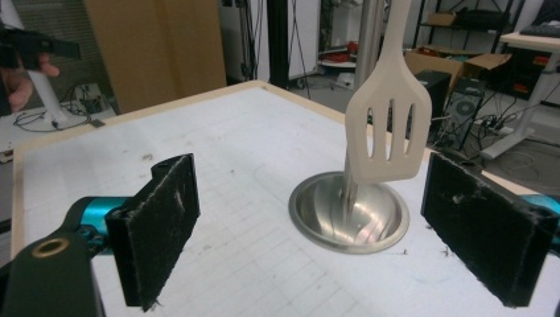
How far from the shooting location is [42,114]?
2036 mm

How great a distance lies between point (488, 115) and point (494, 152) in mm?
556

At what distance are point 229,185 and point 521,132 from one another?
186.9 centimetres

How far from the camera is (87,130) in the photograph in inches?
24.32

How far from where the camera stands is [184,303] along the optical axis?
0.861 ft

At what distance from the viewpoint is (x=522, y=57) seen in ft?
7.157

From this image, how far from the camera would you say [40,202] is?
1.286 ft

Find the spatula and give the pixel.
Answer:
(386,124)

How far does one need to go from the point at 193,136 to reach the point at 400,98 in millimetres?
417

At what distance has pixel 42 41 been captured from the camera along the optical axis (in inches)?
15.35

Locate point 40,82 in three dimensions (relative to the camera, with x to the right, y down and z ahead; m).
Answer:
(-1.533, -0.484, 1.823)

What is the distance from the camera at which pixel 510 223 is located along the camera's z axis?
62 mm

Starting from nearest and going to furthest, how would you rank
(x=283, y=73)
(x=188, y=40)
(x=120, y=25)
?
1. (x=283, y=73)
2. (x=120, y=25)
3. (x=188, y=40)

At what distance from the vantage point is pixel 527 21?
8.307 ft

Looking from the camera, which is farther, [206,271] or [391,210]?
[391,210]

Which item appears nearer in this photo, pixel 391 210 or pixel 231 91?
pixel 391 210

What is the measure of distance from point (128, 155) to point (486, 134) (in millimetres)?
2022

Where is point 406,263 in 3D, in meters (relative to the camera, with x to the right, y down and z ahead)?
(0.128, 0.107, 0.291)
